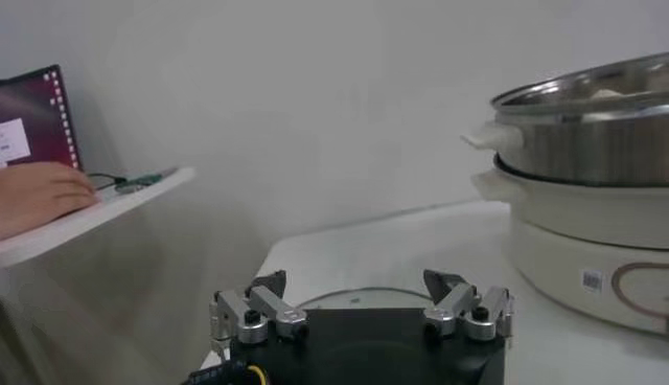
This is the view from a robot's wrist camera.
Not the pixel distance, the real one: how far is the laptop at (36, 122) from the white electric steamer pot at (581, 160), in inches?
37.2 inches
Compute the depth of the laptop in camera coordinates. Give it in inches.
28.0 inches
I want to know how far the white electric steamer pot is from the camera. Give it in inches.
11.3 inches
